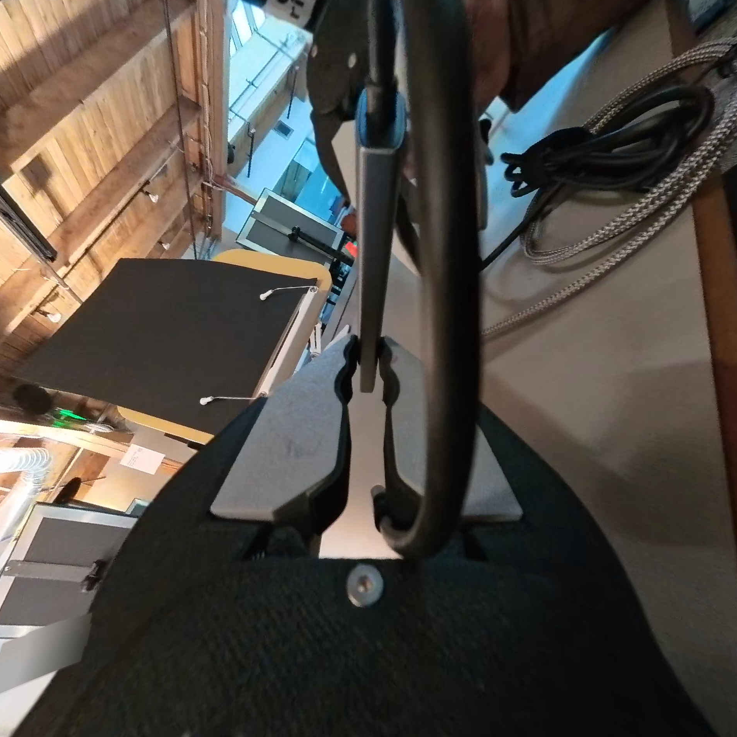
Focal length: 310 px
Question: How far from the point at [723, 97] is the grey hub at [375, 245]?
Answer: My estimate is 16.8 centimetres.

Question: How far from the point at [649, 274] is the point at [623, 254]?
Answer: My estimate is 1.6 centimetres.

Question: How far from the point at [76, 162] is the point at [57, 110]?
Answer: My estimate is 84.7 centimetres.

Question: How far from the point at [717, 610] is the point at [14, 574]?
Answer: My estimate is 101.6 centimetres.

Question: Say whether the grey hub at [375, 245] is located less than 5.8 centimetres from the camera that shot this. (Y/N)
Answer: N

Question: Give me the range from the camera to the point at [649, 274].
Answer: 12.0 centimetres or so.

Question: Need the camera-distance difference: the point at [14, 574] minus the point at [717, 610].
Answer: About 54.8 centimetres further away.

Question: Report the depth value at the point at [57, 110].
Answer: 265.5 centimetres.

